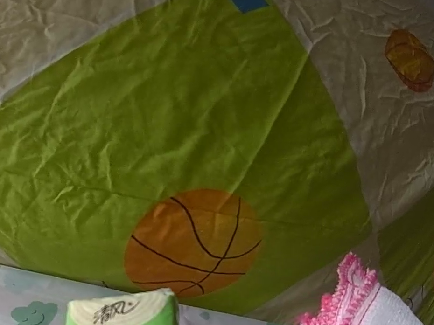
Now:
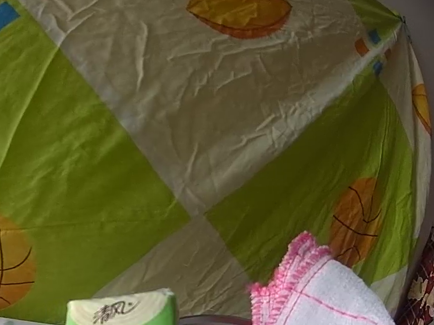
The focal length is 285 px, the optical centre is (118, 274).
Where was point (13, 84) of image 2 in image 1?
[272, 73]
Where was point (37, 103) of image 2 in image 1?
[294, 101]
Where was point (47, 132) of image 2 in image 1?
[300, 133]
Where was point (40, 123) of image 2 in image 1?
[295, 122]
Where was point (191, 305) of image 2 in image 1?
hidden
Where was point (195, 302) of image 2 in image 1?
hidden
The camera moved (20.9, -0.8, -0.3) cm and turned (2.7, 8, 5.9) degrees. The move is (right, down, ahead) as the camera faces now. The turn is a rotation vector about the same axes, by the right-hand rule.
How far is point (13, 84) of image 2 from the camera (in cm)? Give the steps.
Same point in image 1: (272, 73)
Lens distortion: too large to triangulate
Estimated depth ≈ 23.0 cm
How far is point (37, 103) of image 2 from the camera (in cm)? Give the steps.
Same point in image 1: (294, 101)
Lens distortion: too large to triangulate
Estimated depth ≈ 24.1 cm
